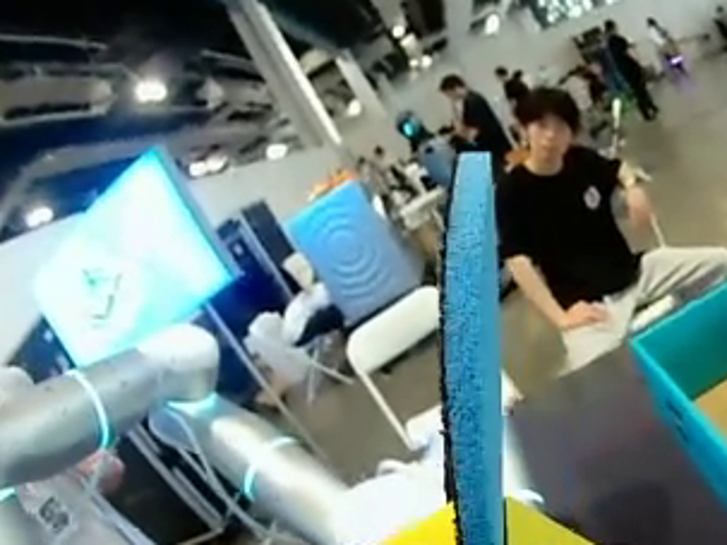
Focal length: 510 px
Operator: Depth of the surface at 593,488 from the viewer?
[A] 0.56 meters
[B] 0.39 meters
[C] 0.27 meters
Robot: A
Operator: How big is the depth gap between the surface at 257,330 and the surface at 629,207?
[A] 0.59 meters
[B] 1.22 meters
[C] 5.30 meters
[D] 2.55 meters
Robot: D
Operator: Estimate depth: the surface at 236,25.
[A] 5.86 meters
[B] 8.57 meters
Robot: A
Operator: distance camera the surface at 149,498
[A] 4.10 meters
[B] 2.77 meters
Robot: B
